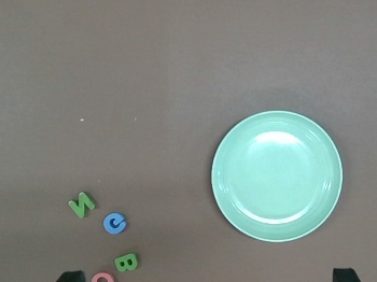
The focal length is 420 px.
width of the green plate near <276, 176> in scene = 19.8 cm
